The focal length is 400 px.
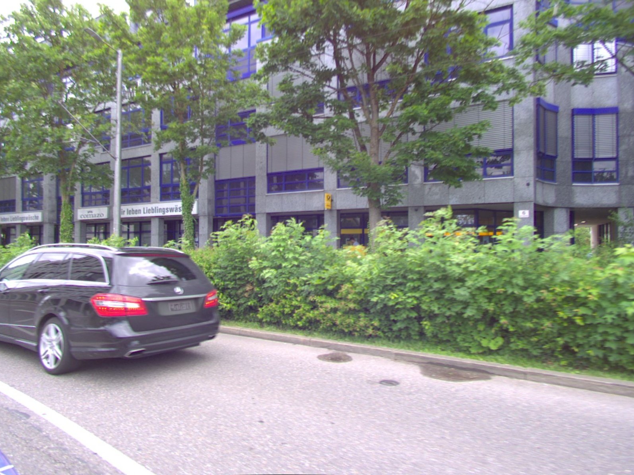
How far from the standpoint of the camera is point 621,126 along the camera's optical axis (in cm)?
1665

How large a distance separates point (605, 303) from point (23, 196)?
35.8 m

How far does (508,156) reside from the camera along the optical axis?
15.0 m

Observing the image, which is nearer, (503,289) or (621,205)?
(503,289)

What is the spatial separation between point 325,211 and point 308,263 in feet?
35.6

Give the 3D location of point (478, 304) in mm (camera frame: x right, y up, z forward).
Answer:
(2012, -822, 5146)

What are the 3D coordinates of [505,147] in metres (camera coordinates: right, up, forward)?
(6.83, 3.21, 14.99)

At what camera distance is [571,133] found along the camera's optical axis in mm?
16754

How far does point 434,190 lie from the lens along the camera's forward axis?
627 inches

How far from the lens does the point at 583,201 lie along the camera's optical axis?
16.8 m

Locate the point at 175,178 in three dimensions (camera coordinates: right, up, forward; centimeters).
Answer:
(-890, 360, 2413)

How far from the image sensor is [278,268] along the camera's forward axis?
7151 mm

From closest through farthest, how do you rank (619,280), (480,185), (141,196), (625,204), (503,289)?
(619,280) → (503,289) → (480,185) → (625,204) → (141,196)

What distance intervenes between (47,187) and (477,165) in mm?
28745

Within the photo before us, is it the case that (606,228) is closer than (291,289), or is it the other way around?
(291,289)

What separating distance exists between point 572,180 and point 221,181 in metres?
16.1

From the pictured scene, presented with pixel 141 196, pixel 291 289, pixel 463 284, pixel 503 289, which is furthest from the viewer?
pixel 141 196

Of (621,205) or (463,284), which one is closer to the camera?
(463,284)

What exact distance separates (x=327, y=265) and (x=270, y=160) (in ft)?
44.4

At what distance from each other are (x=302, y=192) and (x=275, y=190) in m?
1.61

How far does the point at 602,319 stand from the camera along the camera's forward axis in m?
4.63

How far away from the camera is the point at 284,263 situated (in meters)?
6.93

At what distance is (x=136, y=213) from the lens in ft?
75.5
